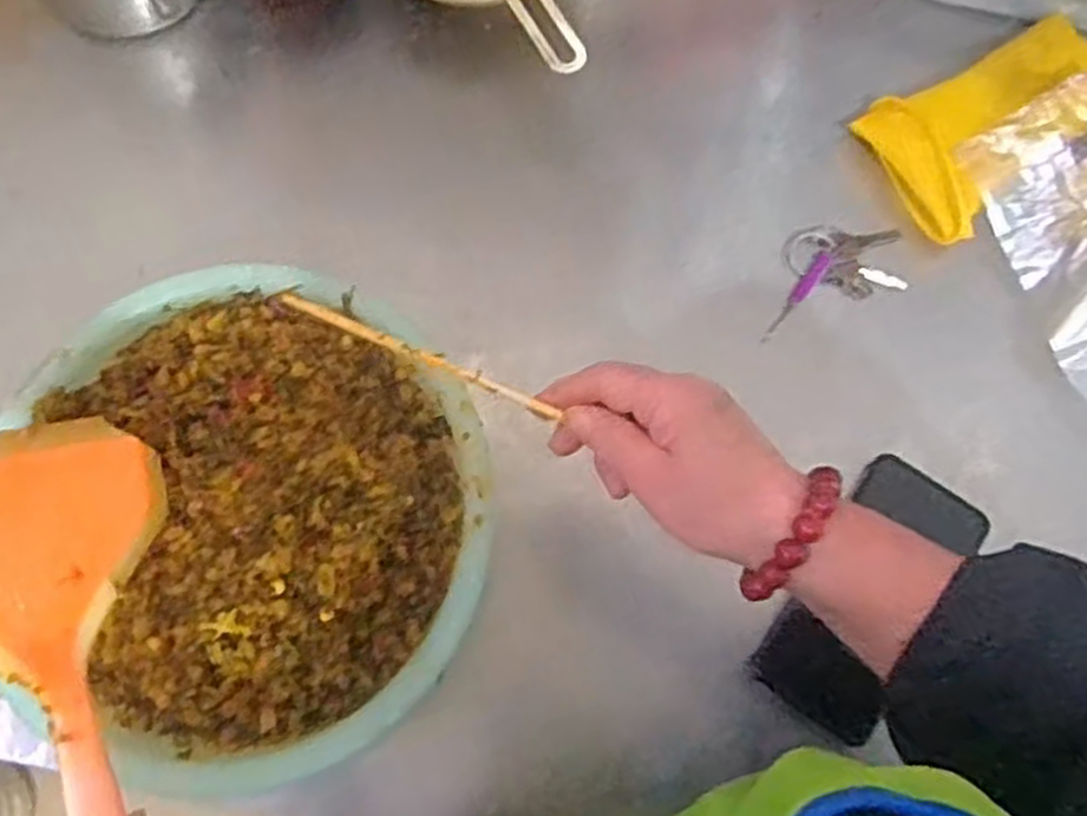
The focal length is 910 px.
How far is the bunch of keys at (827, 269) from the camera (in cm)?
62.5
